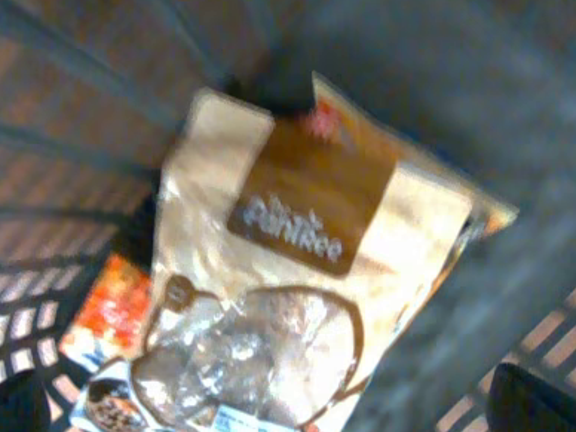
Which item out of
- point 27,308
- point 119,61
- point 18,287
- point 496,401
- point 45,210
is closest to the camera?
point 496,401

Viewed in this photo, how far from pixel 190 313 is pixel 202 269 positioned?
3.0 cm

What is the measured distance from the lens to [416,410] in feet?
1.012

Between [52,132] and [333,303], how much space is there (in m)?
0.158

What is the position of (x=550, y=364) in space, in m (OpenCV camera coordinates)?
(0.142, 0.081, 0.264)

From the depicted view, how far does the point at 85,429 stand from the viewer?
29.3 centimetres

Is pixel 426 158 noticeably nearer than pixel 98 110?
No

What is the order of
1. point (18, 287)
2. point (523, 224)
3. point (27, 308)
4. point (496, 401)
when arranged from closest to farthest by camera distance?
point (496, 401) < point (18, 287) < point (27, 308) < point (523, 224)

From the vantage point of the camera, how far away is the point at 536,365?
10.64 inches

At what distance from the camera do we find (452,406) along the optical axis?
0.970 feet

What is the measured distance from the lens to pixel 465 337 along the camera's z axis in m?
0.309

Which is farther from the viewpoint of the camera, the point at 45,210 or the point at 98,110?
the point at 45,210

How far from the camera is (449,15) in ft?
0.966

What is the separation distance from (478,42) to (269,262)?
185 millimetres

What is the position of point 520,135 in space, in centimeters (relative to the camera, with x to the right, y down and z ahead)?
(14.3, -5.0, 30.3)

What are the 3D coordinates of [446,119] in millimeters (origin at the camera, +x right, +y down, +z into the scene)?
(99, -60, 306)

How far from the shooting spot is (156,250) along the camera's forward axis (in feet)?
0.906

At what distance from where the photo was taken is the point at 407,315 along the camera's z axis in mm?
272

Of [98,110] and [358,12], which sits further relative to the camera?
[358,12]

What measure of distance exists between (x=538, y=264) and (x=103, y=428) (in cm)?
29.1

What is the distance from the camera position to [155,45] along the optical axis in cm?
19.0

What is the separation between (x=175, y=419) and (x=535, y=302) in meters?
0.231

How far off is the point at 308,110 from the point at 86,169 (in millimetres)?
127
